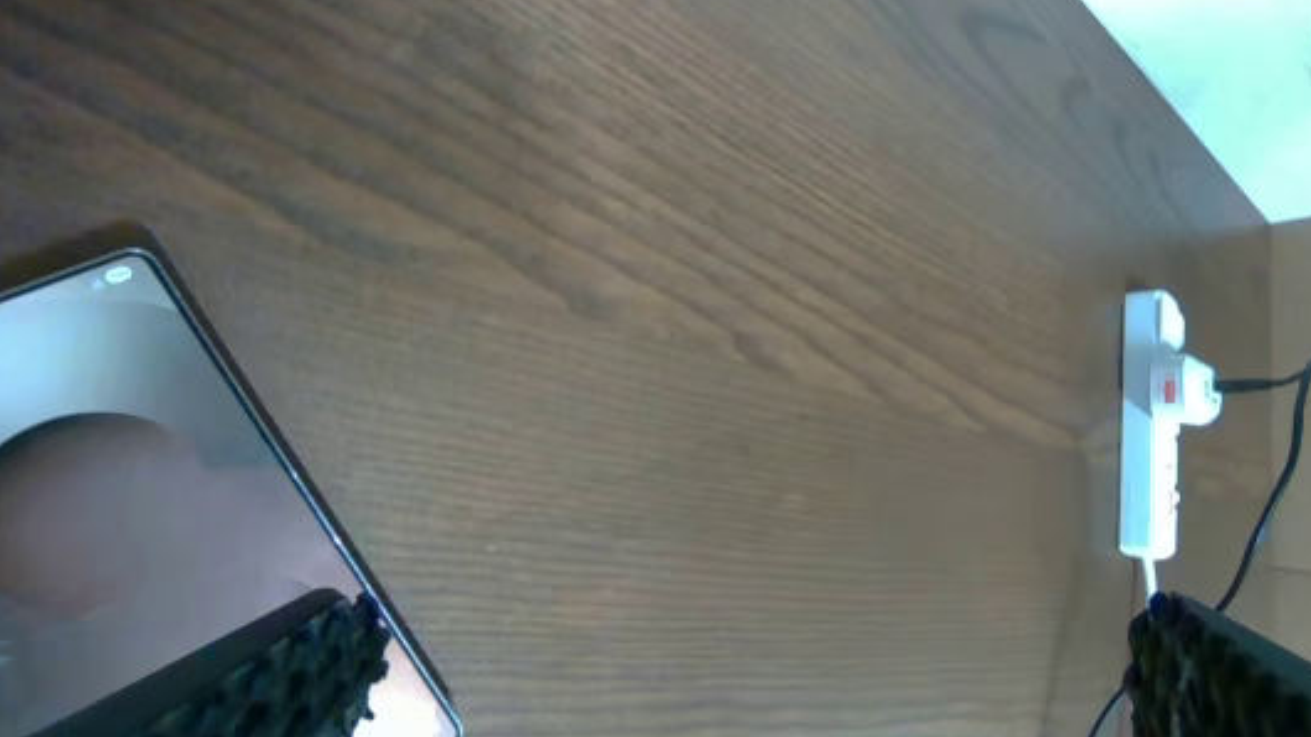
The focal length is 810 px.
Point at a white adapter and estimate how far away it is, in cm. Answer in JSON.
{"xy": [1171, 382], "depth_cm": 58.3}
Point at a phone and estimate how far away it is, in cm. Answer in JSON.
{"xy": [147, 525], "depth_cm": 18.9}
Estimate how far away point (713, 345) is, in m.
0.331
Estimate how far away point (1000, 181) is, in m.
0.509
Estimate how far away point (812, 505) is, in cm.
36.7
